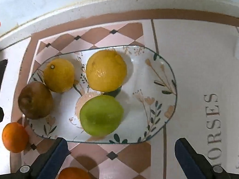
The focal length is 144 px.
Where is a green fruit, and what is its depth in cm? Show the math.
Location: (101, 115)
Edge pixels: (82, 128), (119, 103)
Apparent span = √((119 - 82)² + (128 - 103)²) = 45 px
Real span ≈ 6.0 cm
Depth = focal length × real span / apparent span = 144 × 6.0 / 45 = 19.2 cm
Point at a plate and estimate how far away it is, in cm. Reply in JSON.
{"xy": [164, 71], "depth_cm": 21.5}
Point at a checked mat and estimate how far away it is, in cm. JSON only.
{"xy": [128, 164], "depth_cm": 21.1}
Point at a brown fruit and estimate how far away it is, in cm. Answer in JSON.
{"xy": [35, 100], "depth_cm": 19.7}
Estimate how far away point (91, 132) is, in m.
0.185
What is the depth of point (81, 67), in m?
0.257
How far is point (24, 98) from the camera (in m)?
0.198
